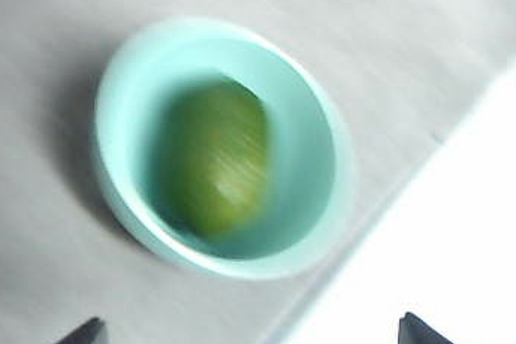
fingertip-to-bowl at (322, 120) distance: 22 cm
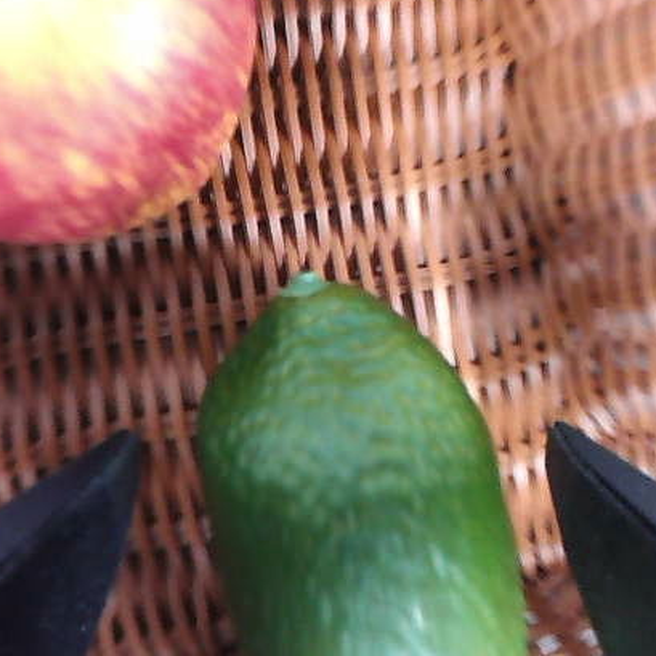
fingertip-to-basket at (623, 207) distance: 8 cm
